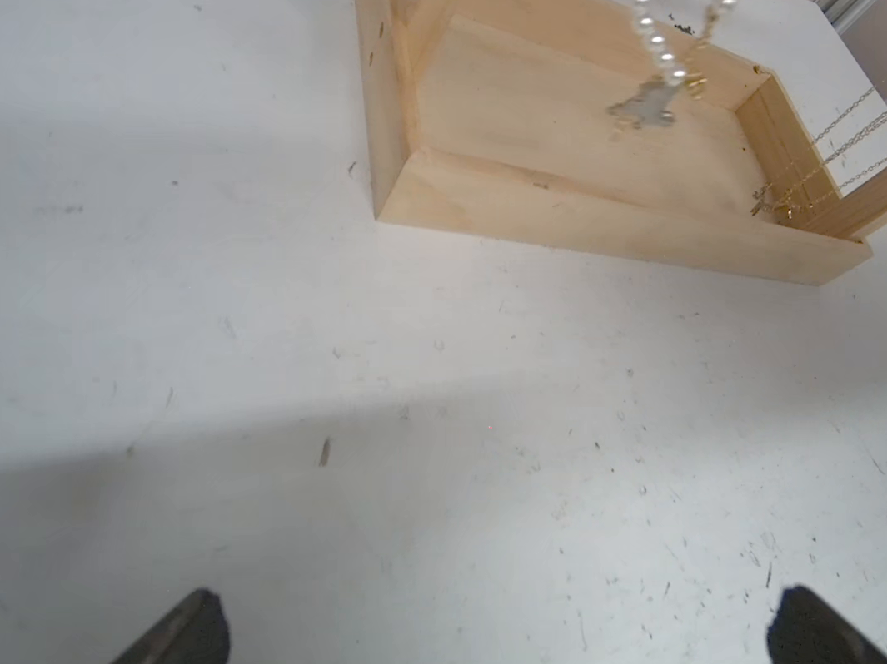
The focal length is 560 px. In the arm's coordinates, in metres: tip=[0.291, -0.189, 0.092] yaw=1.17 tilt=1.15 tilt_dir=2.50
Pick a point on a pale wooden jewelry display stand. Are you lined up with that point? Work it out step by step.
Pale wooden jewelry display stand: pixel (501, 59)
Spot straight below the gripper: (356, 654)
Gap right in the picture ≈ 0.041 m
Gap up in the picture ≈ 0.273 m
Picture right, in the arm's axes = (cos(yaw), sin(yaw)) = (cos(1.17), sin(1.17)) = (0.390, 0.921)
Picture up, in the arm's axes = (-sin(yaw), cos(yaw)) = (-0.921, 0.390)
Move = gap right × picture right + gap up × picture up = 0.041 × (0.390, 0.921) + 0.273 × (-0.921, 0.390) = (-0.235, 0.144) m
New position = tip + move = (0.291, -0.189) + (-0.235, 0.144) = (0.056, -0.045) m
Length of the move = √((-0.235)² + 0.144²) = 0.276 m
Lined up (within 0.02 m)? 0.276 ≥ 0.02, so no
